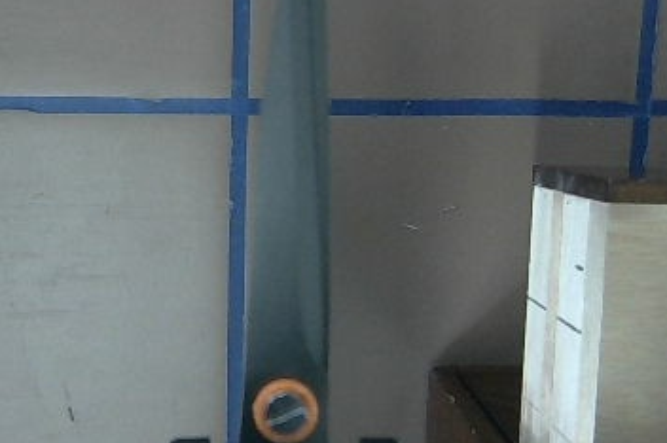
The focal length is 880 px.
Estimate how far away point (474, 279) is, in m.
0.54
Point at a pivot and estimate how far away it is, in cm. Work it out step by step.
Pixel: (288, 407)
Edge pixels: (252, 416), (319, 408)
Size in the image = √((319 - 252)² + (416 - 408)²) = 67 px
True size ≈ 1.1 cm
Depth = focal length · true size / size in the image = 880 · 1.1 / 67 = 14.4 cm
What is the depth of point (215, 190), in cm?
53.1
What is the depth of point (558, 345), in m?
0.40
